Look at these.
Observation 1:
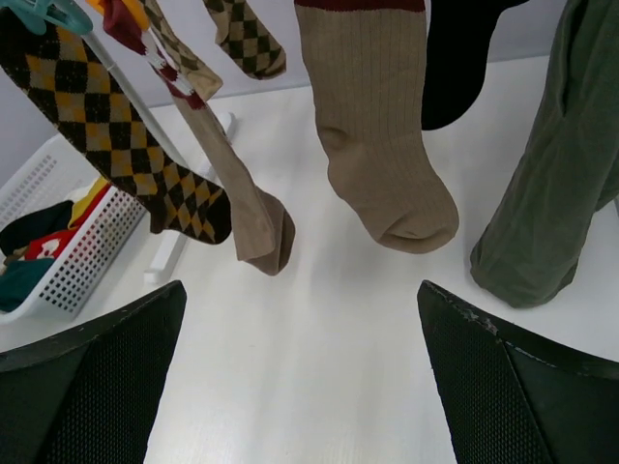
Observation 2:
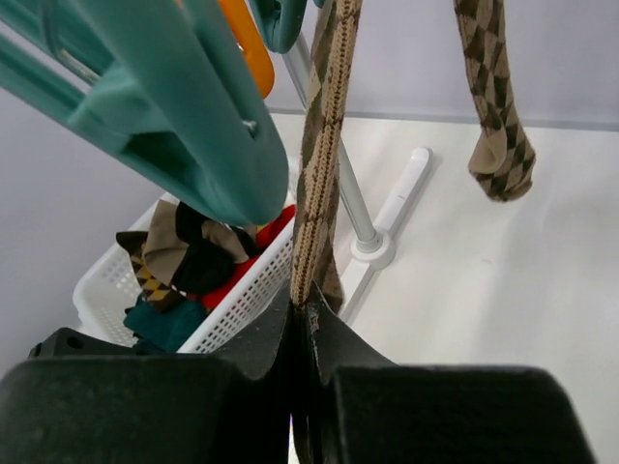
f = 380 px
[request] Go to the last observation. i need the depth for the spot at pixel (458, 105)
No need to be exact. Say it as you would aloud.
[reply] Twenty-five inches
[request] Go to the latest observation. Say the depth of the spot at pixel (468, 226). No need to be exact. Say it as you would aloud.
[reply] Twenty inches
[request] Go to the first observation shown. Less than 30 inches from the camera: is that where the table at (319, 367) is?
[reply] Yep
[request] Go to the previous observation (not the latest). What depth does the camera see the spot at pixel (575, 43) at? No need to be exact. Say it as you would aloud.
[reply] Eight inches
